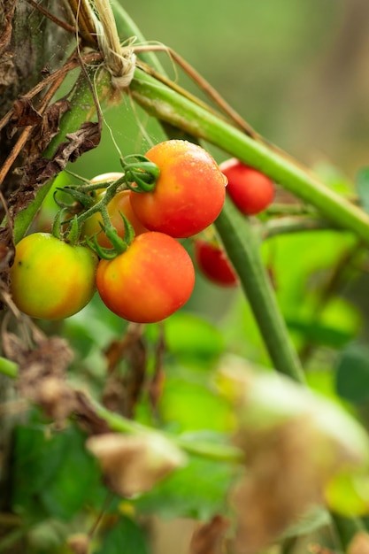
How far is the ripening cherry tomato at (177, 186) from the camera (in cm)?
61.4
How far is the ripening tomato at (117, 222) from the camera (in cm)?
63.1
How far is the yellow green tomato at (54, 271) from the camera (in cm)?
61.5
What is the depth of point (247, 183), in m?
0.708
